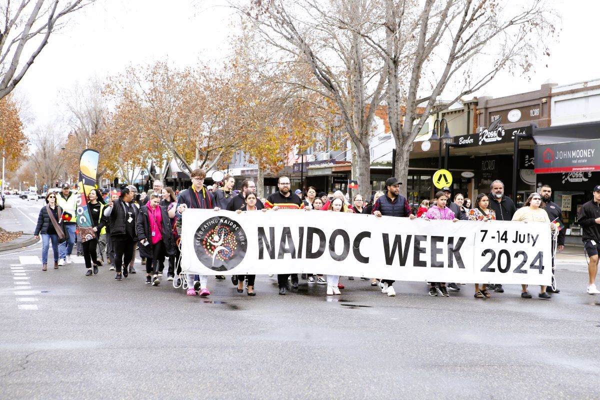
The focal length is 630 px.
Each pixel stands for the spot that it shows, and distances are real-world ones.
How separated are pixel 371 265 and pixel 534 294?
2.92m

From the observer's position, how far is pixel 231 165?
196ft

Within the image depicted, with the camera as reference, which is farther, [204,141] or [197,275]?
[204,141]

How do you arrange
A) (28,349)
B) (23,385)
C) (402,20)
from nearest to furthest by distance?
(23,385) → (28,349) → (402,20)

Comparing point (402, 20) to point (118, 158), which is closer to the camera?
point (402, 20)

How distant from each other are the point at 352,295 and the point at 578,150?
13.7 metres

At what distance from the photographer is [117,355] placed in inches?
231

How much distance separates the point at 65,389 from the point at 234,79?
1304 inches

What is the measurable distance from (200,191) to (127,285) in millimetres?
2210

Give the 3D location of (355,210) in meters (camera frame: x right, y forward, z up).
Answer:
(1.14, 12.92, -0.21)

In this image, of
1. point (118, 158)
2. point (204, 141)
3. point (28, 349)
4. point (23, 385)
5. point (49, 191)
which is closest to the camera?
point (23, 385)

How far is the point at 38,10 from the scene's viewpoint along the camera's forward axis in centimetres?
1934

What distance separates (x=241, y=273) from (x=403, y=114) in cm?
1794

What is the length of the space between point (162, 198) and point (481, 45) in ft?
38.7

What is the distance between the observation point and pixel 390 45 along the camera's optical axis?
1920 centimetres

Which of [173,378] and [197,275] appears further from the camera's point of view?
[197,275]

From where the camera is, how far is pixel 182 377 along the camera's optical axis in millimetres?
5188

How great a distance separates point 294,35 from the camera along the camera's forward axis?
19.9 m

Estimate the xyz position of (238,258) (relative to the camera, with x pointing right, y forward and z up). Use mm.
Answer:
(-997, 10164, -940)

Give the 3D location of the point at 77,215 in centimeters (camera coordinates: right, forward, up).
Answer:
(-471, 1330, -33)

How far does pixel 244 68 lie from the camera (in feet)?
72.4

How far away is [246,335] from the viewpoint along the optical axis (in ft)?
22.4

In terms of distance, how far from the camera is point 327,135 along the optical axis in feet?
120
